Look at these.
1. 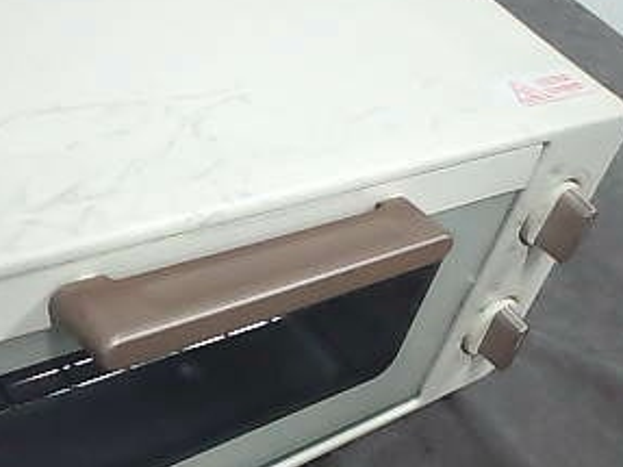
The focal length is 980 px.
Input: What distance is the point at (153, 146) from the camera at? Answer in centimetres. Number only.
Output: 31.0
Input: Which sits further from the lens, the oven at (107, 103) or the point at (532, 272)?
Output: point at (532, 272)
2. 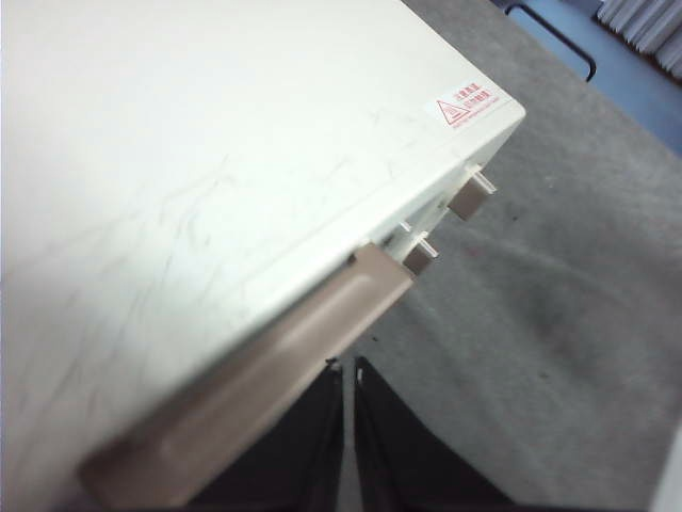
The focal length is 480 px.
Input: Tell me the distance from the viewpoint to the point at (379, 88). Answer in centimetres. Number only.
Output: 25.3
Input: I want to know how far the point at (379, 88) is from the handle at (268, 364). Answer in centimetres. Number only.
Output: 15.8
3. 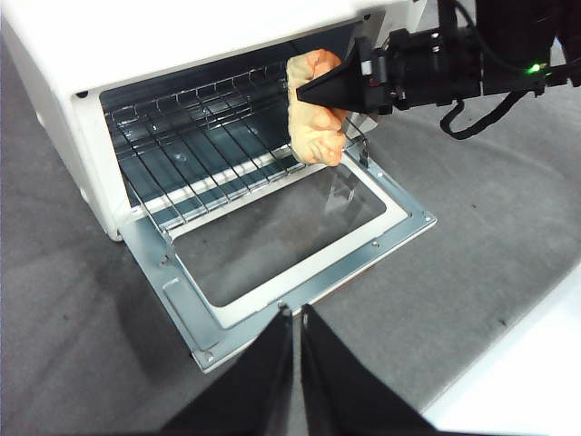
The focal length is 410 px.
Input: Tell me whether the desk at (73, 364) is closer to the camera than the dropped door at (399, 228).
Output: yep
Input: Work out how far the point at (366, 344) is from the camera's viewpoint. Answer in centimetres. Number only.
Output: 40.2
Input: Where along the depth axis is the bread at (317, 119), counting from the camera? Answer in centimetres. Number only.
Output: 38.1
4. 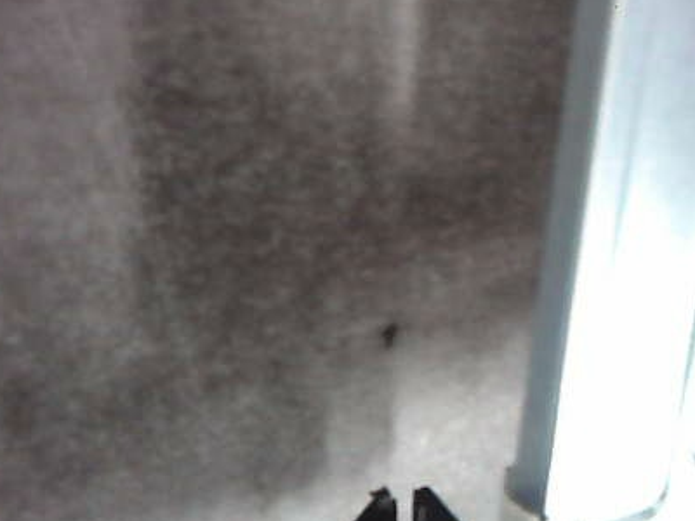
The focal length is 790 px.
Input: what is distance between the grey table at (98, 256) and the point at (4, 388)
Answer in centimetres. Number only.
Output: 2.0
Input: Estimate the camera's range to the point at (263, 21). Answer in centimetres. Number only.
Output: 10.8
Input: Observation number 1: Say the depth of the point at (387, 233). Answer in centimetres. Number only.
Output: 33.0
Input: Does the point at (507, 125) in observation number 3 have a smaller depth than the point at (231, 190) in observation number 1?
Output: nope
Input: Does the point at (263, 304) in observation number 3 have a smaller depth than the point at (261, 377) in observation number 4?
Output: nope
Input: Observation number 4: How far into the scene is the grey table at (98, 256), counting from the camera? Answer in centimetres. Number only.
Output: 10.4
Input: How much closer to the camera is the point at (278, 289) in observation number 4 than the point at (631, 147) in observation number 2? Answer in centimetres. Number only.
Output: 60.5
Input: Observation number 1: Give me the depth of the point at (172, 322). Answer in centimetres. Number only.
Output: 27.1
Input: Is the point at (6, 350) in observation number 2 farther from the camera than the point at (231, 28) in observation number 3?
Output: nope
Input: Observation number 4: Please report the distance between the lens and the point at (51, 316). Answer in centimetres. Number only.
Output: 10.3
